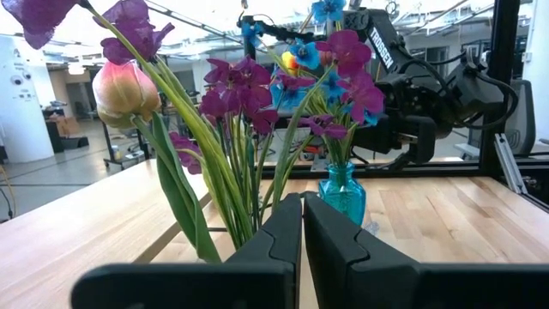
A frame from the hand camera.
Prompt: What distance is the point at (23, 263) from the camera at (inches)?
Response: 18.0

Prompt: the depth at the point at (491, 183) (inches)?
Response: 24.9

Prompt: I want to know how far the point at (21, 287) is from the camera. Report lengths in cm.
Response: 40.0

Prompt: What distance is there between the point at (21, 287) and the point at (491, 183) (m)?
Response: 0.905

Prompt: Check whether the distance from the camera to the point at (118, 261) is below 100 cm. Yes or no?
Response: Yes

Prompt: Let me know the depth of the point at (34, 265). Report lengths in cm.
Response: 44.9

